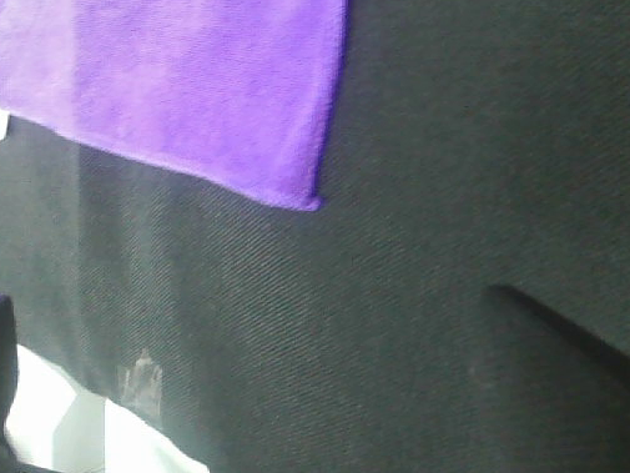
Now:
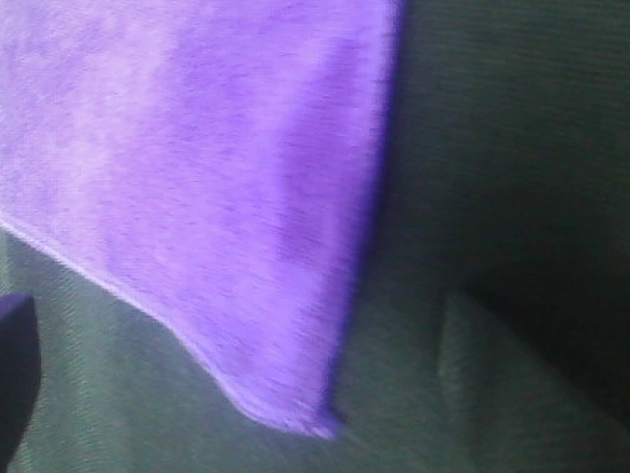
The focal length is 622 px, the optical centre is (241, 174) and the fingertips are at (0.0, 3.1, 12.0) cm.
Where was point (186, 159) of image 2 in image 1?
[223, 57]
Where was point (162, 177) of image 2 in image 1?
[206, 74]
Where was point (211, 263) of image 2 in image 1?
[239, 124]
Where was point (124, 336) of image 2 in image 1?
[171, 202]
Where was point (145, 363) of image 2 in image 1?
[188, 218]
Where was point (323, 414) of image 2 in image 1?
[312, 195]
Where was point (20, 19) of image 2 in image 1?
out of view
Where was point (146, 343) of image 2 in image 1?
[189, 203]
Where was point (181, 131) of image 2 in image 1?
[220, 39]
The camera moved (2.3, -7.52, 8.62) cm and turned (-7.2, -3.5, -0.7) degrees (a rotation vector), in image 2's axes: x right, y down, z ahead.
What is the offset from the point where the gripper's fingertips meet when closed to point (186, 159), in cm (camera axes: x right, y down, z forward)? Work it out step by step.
Same point in image 1: (223, 57)
Lens distortion: small
Corrected for the turn = (223, 57) rotated by (7.2, 3.5, 0.7) degrees = (263, -26)
Parallax in y = -26 − 159 = -185 px
Pixels from centre = -26 − 174 = -200 px
Depth = (focal length × move down − pixels from centre × move ahead) ÷ parallax = (622 × (-7.52) − (-200) × 8.62) ÷ (-185) = (-4677.44 − (-1724)) ÷ (-185) = -2953.44 ÷ (-185) = 16.0 cm
Right of the camera = (x − centre x) × depth ÷ focal length = (186 − 241) × 16.0 ÷ 622 = -1.4 cm
Down from the camera = (y − centre y) × depth ÷ focal length = (159 − 174) × 16.0 ÷ 622 = -0.4 cm
From the fingertips = (right, down, depth) − fingertips = (-1.4, -0.4, 16.0) − (0.0, 3.1, 12.0) = (-1.4, -3.5, 4.0) cm
Would closing now pinch that exact spot? no
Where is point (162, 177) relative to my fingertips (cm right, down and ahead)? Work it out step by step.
Same point in image 1: (206, 74)
Lens distortion: small
Corrected for the turn = (206, 74) rotated by (7.2, 3.5, 0.7) degrees = (245, -8)
Parallax in y = -8 − 177 = -185 px
Pixels from centre = -8 − 174 = -182 px
Depth = (focal length × move down − pixels from centre × move ahead) ÷ parallax = (622 × (-7.52) − (-182) × 8.62) ÷ (-185) = (-4677.44 − (-1568.84)) ÷ (-185) = -3108.6 ÷ (-185) = 16.8 cm
Right of the camera = (x − centre x) × depth ÷ focal length = (162 − 241) × 16.8 ÷ 622 = -2.1 cm
Down from the camera = (y − centre y) × depth ÷ focal length = (177 − 174) × 16.8 ÷ 622 = 0.1 cm
From the fingertips = (right, down, depth) − fingertips = (-2.1, 0.1, 16.8) − (0.0, 3.1, 12.0) = (-2.1, -3.0, 4.8) cm
Would closing now pinch that exact spot? no
